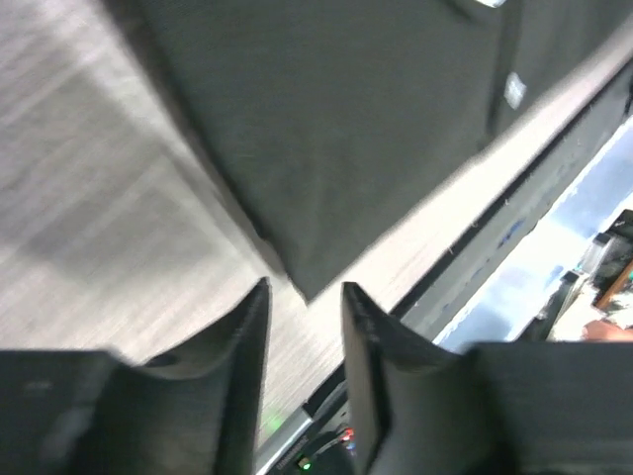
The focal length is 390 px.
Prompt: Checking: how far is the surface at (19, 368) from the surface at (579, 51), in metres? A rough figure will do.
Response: About 0.38 metres, straight-line.

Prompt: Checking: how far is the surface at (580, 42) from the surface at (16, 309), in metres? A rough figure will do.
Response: About 0.37 metres, straight-line.

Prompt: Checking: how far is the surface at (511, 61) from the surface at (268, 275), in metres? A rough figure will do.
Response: About 0.20 metres, straight-line.

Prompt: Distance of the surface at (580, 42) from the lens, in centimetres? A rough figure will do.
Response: Looks like 29 centimetres.

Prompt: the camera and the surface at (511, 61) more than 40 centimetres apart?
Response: No

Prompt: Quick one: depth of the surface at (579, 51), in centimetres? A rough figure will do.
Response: Somewhere near 30 centimetres.

